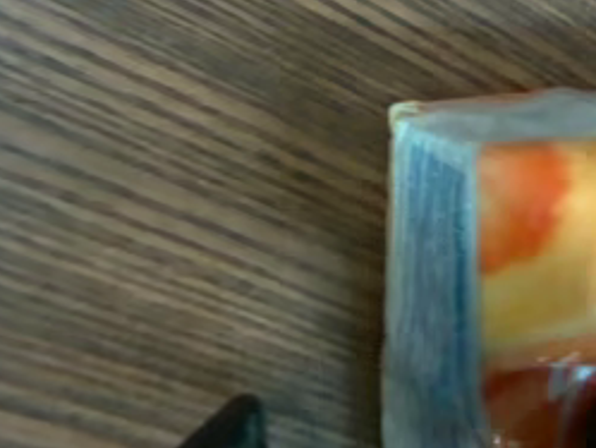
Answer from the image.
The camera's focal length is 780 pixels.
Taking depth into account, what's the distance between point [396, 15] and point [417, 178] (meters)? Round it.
0.02 meters
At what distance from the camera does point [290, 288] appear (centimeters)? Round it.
11 centimeters
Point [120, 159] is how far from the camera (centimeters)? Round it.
10 centimeters
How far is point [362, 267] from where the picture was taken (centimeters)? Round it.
11 centimeters
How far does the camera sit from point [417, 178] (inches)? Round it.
4 inches
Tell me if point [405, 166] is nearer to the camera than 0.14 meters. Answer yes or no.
yes
